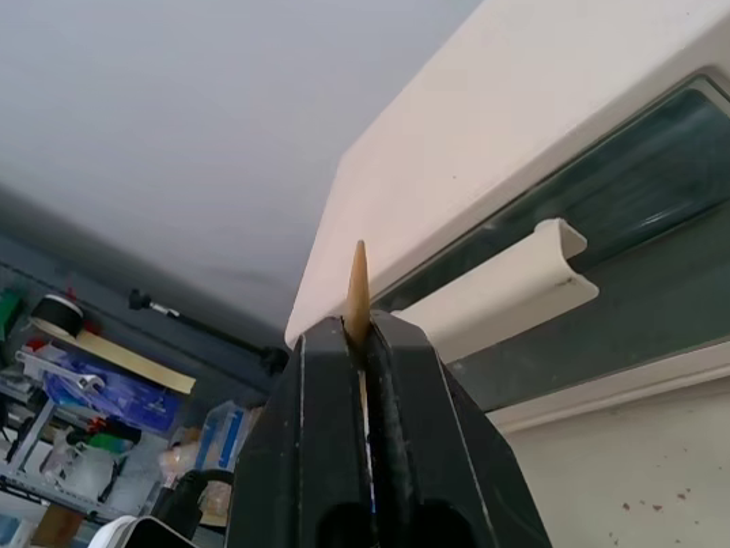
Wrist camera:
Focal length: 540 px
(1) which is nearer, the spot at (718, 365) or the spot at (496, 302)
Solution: the spot at (496, 302)
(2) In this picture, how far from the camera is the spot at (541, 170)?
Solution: around 21 centimetres
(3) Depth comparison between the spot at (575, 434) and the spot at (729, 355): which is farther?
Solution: the spot at (575, 434)
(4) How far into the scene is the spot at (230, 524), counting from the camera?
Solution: around 6 centimetres
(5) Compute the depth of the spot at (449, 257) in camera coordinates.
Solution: around 26 centimetres
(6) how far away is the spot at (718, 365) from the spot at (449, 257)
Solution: around 15 centimetres
